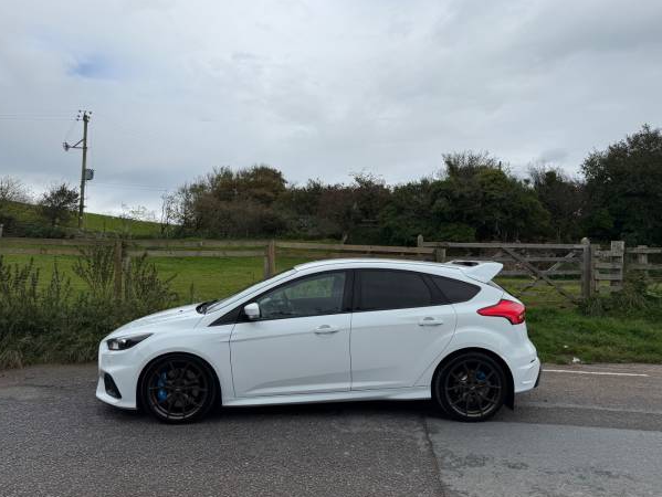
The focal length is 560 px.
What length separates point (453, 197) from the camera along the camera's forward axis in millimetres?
37116

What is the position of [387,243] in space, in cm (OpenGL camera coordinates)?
(401, 36, -4013)

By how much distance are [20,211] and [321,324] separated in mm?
40630

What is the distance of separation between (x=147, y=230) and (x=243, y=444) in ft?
123

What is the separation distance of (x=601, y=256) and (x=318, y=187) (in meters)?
34.8

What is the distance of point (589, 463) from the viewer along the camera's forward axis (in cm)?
437

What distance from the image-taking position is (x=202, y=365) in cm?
518

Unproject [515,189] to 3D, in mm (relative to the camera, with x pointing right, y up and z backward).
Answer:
(12471, 3999, -38183)

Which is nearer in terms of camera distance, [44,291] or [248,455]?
[248,455]

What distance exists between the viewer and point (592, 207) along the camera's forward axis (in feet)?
140

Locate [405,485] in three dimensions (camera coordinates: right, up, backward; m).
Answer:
(0.51, -1.64, -3.91)

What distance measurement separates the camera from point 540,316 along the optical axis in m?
10.8

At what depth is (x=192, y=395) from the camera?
518 centimetres

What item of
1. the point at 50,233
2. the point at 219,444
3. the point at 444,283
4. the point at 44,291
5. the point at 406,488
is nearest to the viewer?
the point at 406,488

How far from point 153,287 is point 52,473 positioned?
4703mm

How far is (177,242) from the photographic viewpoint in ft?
29.8

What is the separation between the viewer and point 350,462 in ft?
14.2

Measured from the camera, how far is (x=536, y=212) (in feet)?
128

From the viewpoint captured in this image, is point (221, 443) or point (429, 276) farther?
point (429, 276)

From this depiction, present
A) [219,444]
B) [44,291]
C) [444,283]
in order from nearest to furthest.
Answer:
[219,444], [444,283], [44,291]

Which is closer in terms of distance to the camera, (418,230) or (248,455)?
(248,455)

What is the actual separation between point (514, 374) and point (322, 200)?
37119 mm

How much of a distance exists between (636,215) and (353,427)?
41.8 metres
